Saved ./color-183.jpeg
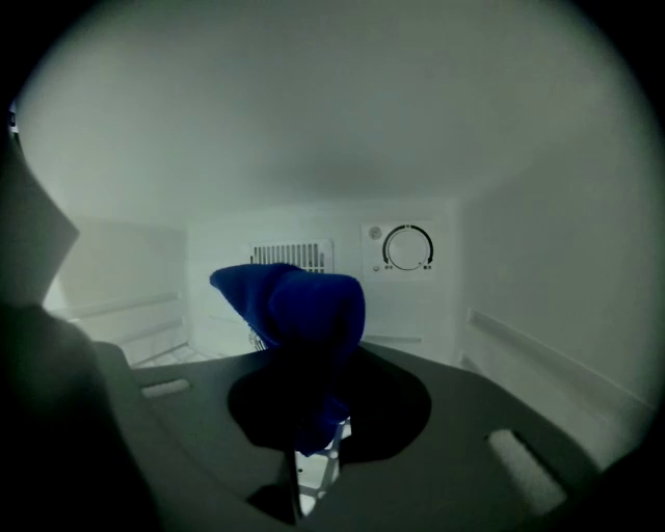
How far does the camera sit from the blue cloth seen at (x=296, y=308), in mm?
It's 84 millimeters away.
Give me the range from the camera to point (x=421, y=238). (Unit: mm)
About 126 millimeters.
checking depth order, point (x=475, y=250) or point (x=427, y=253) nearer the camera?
Point (x=475, y=250) is nearer the lens.
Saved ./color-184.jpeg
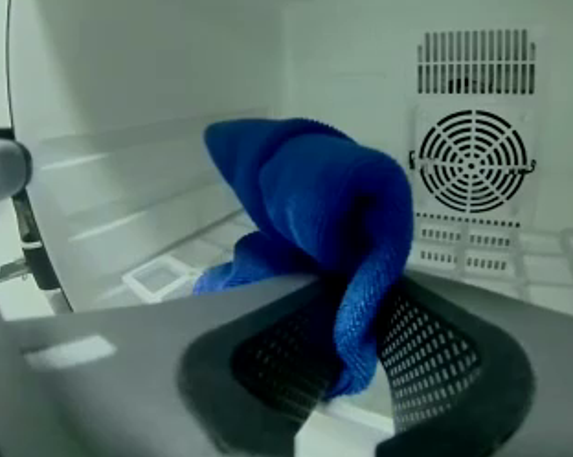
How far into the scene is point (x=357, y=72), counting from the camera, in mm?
192 millimeters.
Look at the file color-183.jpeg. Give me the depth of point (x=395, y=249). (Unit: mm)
Around 131 millimeters.
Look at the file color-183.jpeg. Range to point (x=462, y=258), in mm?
114 millimeters from the camera.
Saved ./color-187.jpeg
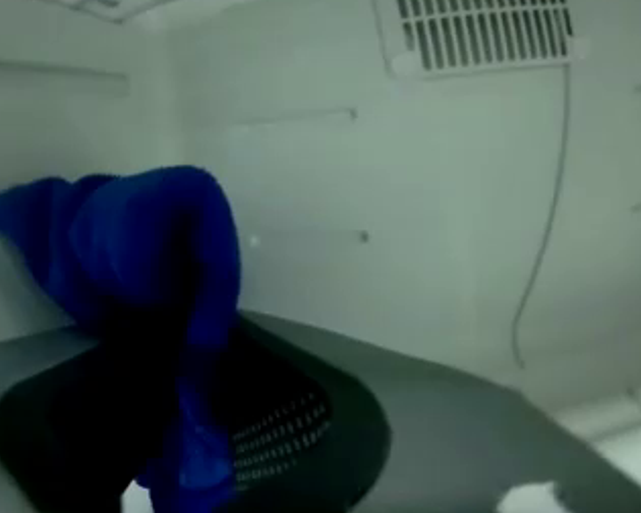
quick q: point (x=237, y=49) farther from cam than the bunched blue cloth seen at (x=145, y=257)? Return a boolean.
True
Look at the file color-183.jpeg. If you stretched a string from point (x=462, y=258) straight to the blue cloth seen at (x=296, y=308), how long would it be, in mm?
About 137 millimeters apart.
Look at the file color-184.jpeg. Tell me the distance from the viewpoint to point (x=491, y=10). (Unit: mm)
Looks like 111 millimeters.
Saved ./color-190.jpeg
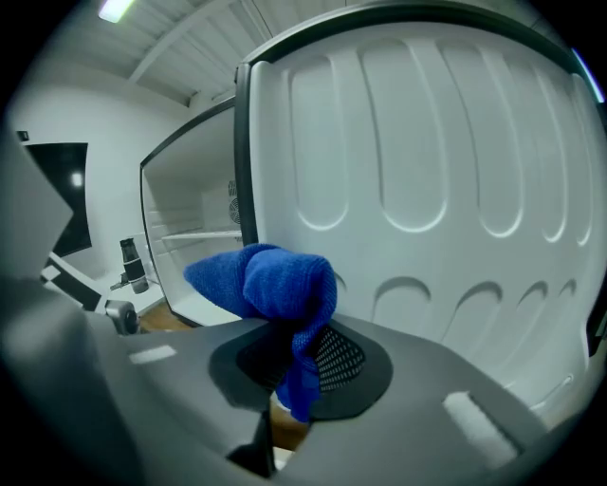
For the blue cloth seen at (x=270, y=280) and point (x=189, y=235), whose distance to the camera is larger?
Point (x=189, y=235) is the more distant one.
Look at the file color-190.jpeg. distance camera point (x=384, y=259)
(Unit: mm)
About 87 millimeters.
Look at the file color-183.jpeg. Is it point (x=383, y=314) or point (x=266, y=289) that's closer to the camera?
Point (x=266, y=289), it seems.
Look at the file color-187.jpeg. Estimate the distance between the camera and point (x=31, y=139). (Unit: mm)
Estimated at 63 millimeters.
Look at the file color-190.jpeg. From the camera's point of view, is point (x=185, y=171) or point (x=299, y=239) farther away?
Point (x=185, y=171) sits farther back.
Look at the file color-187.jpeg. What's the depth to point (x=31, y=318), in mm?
Roughly 72 millimeters from the viewpoint.
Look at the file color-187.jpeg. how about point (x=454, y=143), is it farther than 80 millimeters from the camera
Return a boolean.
True
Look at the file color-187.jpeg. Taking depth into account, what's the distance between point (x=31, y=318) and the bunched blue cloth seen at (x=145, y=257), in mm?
approx 47 millimeters
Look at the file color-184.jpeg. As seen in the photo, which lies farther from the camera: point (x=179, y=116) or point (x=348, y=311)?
That's point (x=179, y=116).
